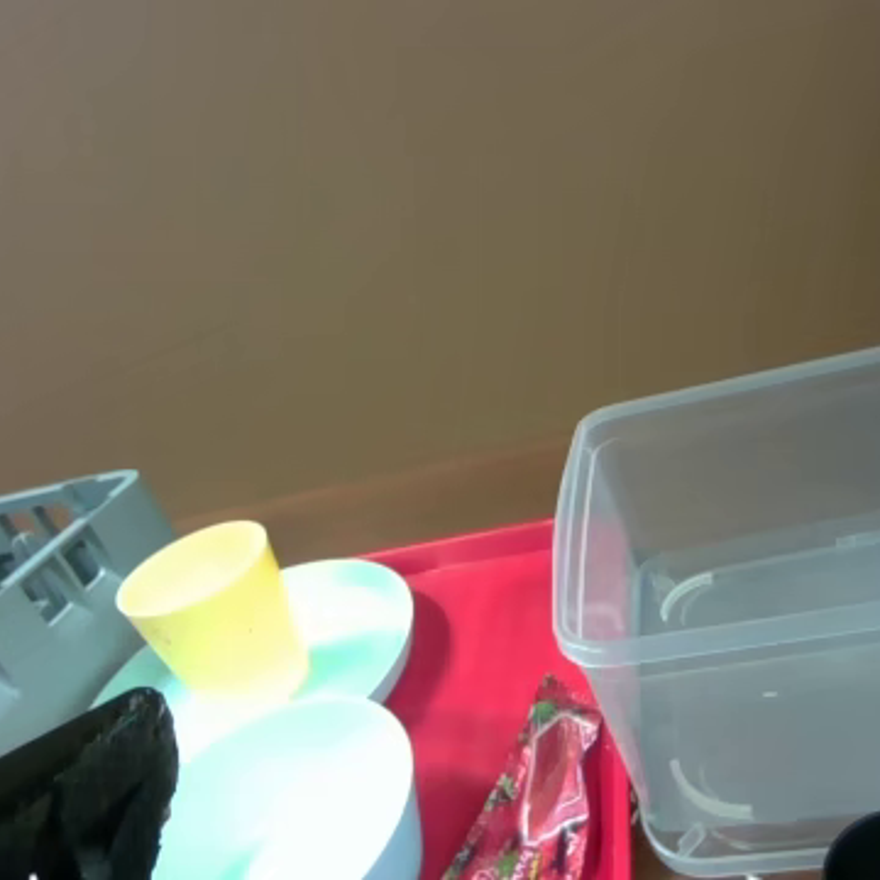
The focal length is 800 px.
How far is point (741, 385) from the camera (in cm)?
37.8
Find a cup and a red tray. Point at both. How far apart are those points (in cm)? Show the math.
Cup: pixel (201, 600), depth ≈ 36.2 cm
Red tray: pixel (482, 646), depth ≈ 41.8 cm
Difference in the image plane ≈ 12.9 cm
Depth difference = 41.8 − 36.2 = 5.6 cm
Straight-line distance = √(difference in the image plane² + depth difference²) = √(12.9² + 5.6²) = 14.1 cm
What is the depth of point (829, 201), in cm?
54.9
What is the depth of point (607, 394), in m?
0.622
